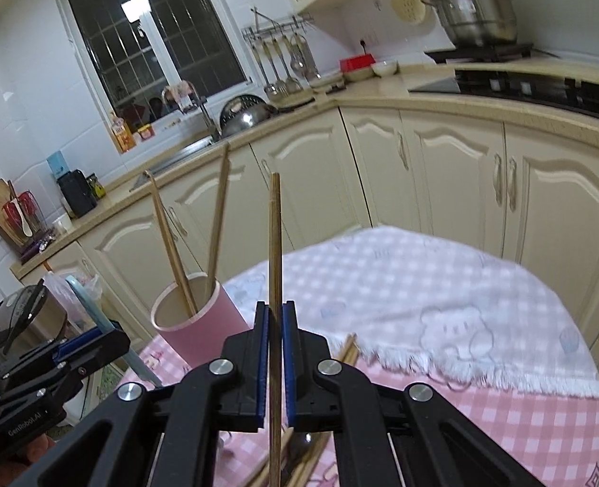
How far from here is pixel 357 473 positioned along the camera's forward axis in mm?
43

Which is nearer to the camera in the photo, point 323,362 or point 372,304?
point 323,362

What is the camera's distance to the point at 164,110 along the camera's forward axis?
1.497 m

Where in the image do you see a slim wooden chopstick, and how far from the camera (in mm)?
[273, 277], 131 mm

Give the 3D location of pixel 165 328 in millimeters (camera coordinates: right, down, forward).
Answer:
(-121, 79, 240)

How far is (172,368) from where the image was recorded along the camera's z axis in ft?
1.116

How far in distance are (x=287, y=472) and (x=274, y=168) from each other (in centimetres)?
114.8

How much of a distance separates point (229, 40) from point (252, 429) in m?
1.925

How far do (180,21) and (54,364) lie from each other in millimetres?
1895

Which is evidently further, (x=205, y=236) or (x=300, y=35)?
(x=300, y=35)

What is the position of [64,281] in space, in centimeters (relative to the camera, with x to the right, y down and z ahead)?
(-99.8, 17.0, 95.8)

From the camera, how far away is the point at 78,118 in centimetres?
121.2

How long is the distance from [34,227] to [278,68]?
164.0 cm

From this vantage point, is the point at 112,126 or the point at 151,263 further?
the point at 112,126

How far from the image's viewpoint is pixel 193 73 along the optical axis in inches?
57.98

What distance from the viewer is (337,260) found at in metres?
0.419

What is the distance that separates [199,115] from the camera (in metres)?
1.515

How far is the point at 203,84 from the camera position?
1526 mm
